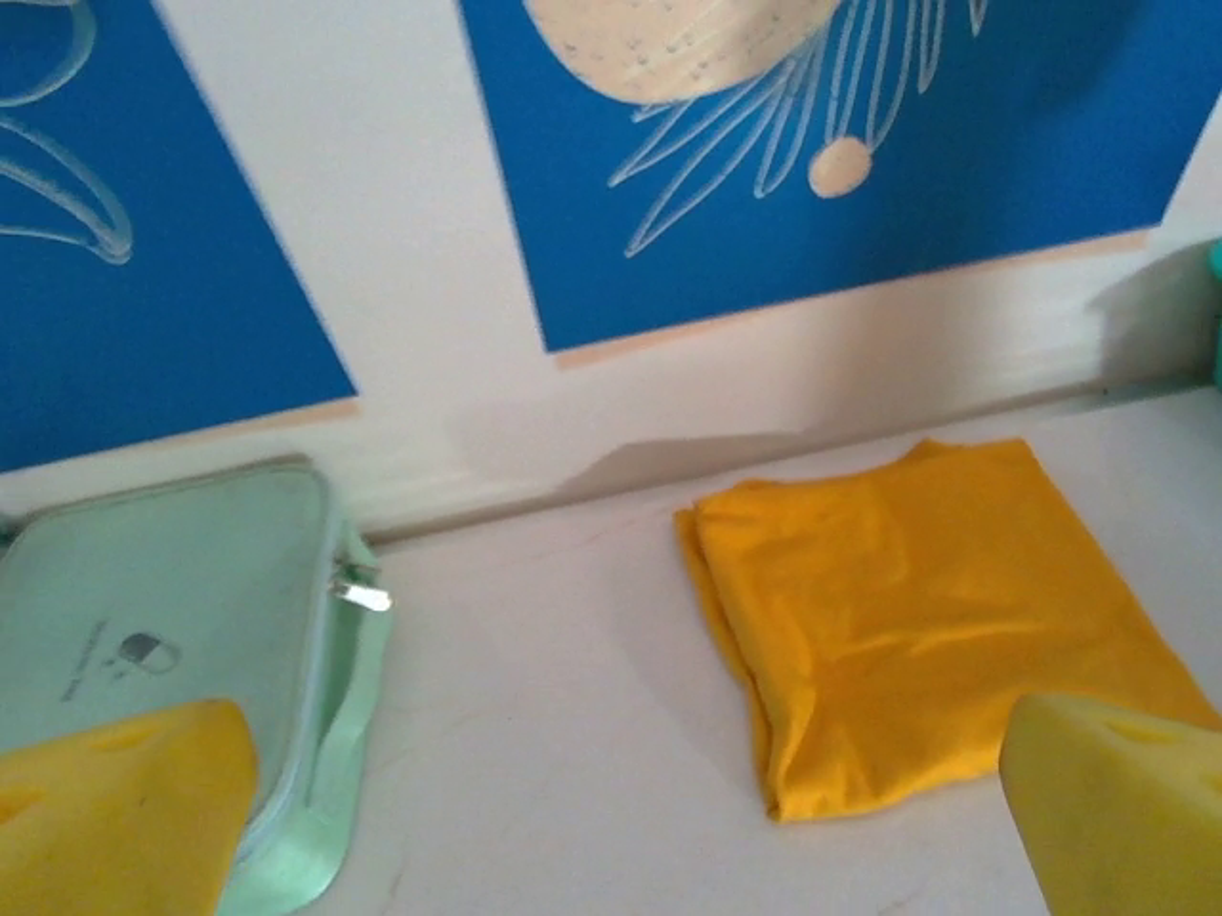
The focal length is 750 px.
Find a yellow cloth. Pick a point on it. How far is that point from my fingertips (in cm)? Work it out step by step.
Where the fingertips would meet: at (624, 736), depth ≈ 9.4 cm
Yellow cloth: at (884, 605), depth ≈ 45.2 cm
Forward = object depth - fingertip depth = 45.2 - 9.4 = 35.8 cm
Right of the fingertips ≈ 16.3 cm
Down from the fingertips ≈ 5.5 cm
Distance = √(forward² + right² + down²) = √(35.8² + 16.3² + 5.5²) = 39.7 cm
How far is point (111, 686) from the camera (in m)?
0.410
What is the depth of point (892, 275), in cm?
48.3
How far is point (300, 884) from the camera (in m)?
0.387
